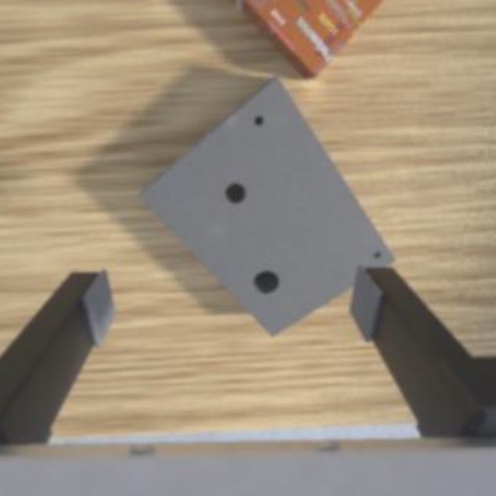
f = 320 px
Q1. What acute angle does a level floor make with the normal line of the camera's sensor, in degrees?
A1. 65

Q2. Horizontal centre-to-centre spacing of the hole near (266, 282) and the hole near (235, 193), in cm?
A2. 6.3

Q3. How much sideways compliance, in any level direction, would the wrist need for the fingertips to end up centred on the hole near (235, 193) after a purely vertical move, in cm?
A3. 1.7

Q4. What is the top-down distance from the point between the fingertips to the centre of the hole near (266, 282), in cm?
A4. 4.9

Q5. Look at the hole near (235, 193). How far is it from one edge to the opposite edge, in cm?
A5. 1.2

